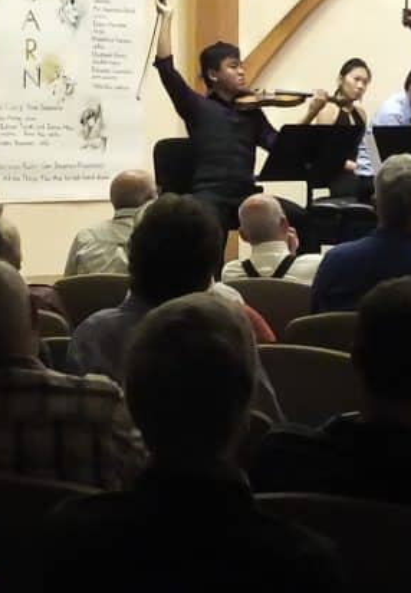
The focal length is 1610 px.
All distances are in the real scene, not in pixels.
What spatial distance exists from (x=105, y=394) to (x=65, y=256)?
650 cm

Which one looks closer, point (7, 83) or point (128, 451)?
point (128, 451)

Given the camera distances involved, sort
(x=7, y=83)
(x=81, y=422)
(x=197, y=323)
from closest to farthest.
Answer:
1. (x=197, y=323)
2. (x=81, y=422)
3. (x=7, y=83)

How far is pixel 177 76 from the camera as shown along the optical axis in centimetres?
773

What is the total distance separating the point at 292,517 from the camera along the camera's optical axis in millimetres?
2208

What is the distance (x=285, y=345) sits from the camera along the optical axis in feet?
11.5

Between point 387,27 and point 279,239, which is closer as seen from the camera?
point 279,239

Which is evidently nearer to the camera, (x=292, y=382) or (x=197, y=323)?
(x=197, y=323)

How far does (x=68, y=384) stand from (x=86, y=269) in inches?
111

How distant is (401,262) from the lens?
4064 mm

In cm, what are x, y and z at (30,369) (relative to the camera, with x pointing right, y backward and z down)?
(-29, -269, 12)

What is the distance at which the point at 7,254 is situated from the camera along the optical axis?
3.87 metres

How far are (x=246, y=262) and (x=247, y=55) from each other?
4656 millimetres

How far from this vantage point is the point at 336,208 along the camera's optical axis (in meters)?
7.69

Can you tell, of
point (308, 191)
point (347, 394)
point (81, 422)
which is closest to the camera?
point (81, 422)

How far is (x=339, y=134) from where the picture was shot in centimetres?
740

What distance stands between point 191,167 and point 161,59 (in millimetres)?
545

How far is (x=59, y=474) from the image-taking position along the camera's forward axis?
8.61 feet

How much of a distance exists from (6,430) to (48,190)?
649cm

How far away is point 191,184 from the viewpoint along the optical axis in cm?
775

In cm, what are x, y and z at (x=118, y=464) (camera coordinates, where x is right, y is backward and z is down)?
(-14, -263, 27)

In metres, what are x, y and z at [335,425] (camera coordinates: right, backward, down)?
(0.20, -2.46, 0.20)

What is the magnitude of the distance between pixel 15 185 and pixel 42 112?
1.43 feet
